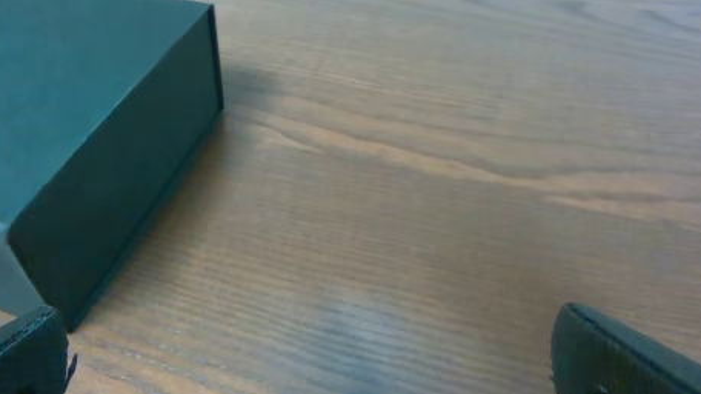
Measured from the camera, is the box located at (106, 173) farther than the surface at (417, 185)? no
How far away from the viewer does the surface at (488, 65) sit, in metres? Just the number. 0.412
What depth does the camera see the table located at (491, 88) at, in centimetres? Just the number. 39.1
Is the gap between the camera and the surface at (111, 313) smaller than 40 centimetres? yes
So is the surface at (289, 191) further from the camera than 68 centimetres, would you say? no
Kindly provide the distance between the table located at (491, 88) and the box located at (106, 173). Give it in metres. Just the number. 0.287
